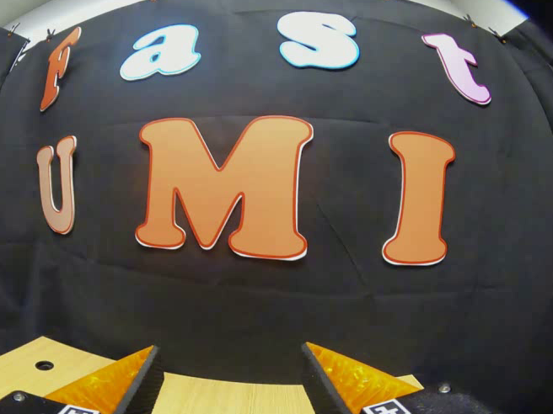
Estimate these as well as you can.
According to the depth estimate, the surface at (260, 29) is 510 mm from the camera.
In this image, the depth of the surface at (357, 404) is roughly 74 mm.
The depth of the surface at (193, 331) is 511 mm.
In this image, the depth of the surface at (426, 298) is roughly 494 mm.
